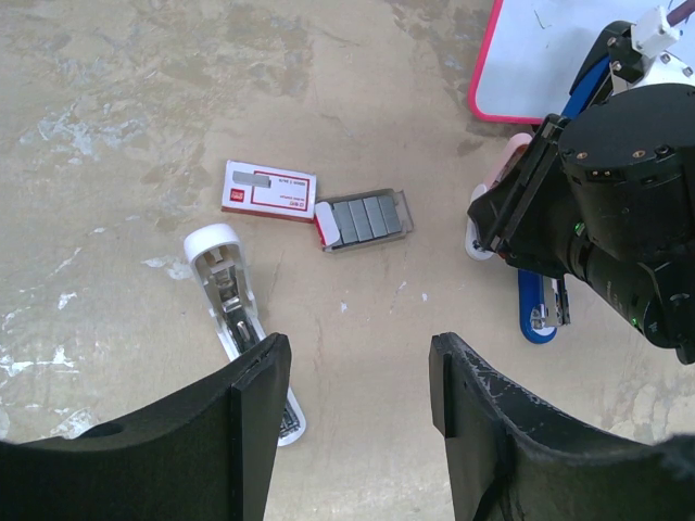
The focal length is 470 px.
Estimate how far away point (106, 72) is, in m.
0.345
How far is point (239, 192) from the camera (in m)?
0.346
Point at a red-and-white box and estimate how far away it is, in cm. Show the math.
Location: (273, 192)
Edge pixels: (224, 185), (314, 197)
Size in the image = √((314 − 224)² + (197 − 185)²) = 91 px
Actual size ≈ 6.6 cm
Depth = focal length × actual size / size in the image = 470 × 6.6 / 91 = 34.1 cm
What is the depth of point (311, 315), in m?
0.362
